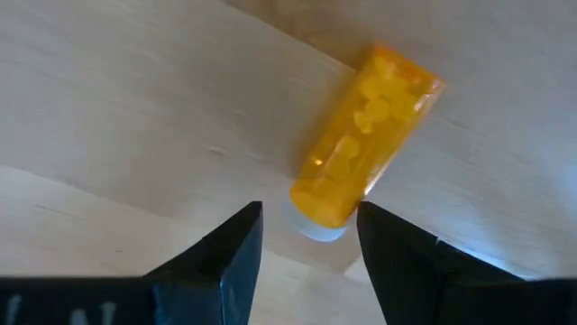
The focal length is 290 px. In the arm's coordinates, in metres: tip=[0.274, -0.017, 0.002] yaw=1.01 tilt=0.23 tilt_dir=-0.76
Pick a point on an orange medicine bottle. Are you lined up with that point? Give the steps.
Orange medicine bottle: pixel (365, 135)
Going straight down, the gripper lands at: (314, 211)
Gap right in the image ≈ 0.016 m
Gap up in the image ≈ 0.031 m
Image right, in the arm's axes = (cos(yaw), sin(yaw)) = (cos(1.01), sin(1.01)) = (0.532, 0.847)
Image up, in the arm's axes = (-sin(yaw), cos(yaw)) = (-0.847, 0.532)
Move = gap right × image right + gap up × image up = 0.016 × (0.532, 0.847) + 0.031 × (-0.847, 0.532) = (-0.018, 0.030) m
Target = tip + move = (0.274, -0.017) + (-0.018, 0.030) = (0.256, 0.013) m
Distance to move = √((-0.018)² + 0.030²) = 0.035 m
Lined up (within 0.02 m)? 0.035 ≥ 0.02, so no
